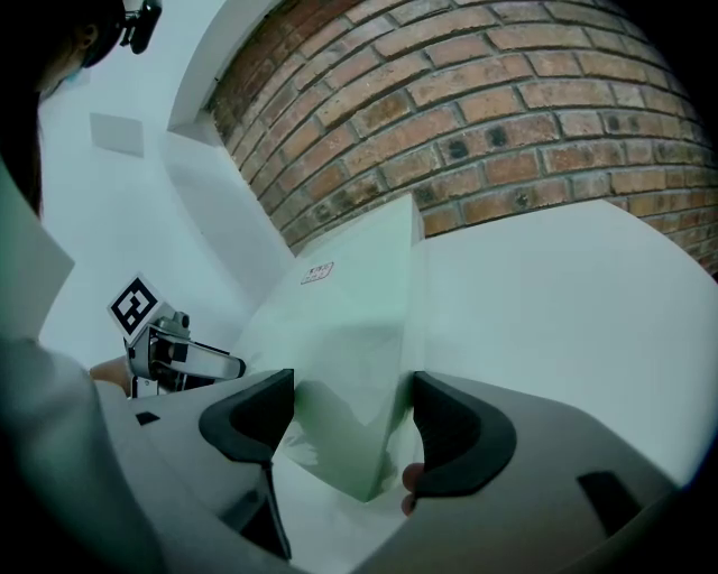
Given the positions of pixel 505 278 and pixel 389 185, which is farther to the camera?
pixel 389 185

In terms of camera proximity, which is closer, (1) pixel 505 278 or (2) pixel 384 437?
(2) pixel 384 437

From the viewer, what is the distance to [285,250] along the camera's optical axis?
19.94 inches

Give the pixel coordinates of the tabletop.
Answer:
(561, 293)

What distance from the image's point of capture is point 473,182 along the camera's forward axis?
0.243 meters

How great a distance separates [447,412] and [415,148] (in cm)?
36.1

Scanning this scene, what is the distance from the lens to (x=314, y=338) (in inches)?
4.79

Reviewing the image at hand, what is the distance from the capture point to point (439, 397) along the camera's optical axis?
2.81 inches

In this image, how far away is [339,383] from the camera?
0.096 meters

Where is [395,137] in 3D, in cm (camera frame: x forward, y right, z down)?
(24.6, 6.8, -26.9)

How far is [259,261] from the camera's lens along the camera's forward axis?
17.45 inches

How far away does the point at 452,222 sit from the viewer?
0.303 meters

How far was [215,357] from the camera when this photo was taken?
127 millimetres

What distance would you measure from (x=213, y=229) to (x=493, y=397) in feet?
1.841

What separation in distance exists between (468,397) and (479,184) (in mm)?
340

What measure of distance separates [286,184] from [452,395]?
496 mm

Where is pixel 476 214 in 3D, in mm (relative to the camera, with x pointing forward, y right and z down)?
(274, 227, -137)

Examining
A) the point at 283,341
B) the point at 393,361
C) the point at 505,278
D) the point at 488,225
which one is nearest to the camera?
the point at 393,361
